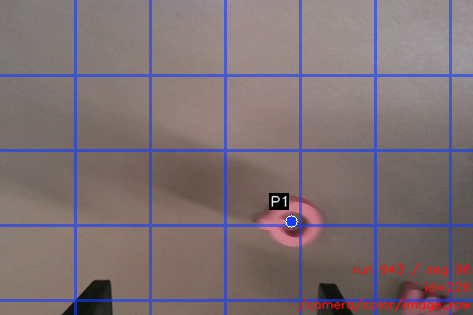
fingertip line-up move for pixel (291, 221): right by 4.5 cm; up by 2.2 cm
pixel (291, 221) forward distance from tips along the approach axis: 6.6 cm
